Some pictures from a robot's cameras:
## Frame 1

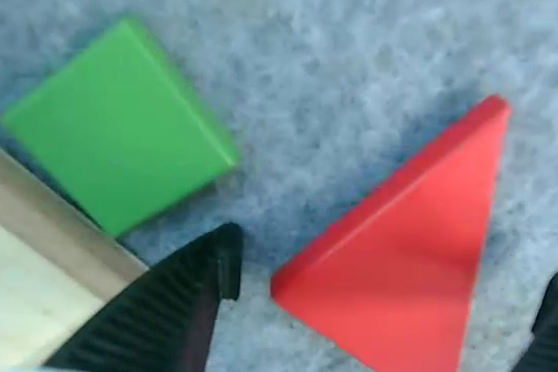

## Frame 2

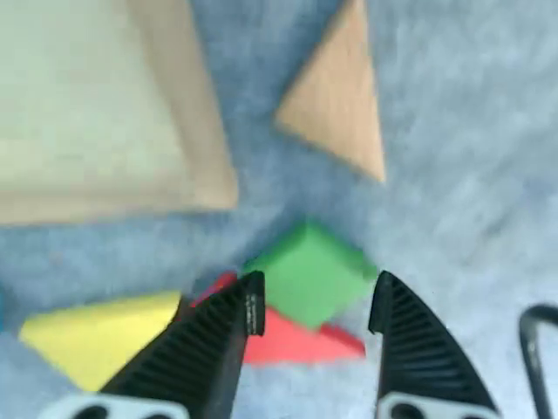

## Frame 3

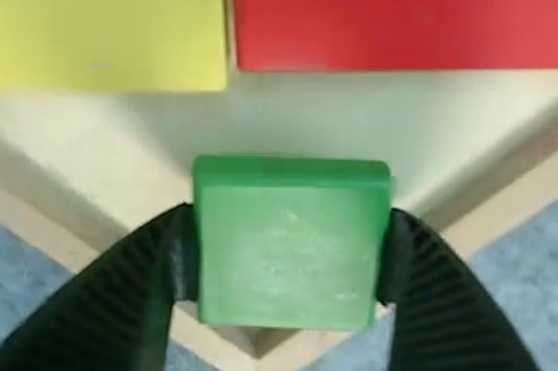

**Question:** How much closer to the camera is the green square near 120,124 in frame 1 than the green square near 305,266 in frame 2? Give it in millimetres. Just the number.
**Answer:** 34

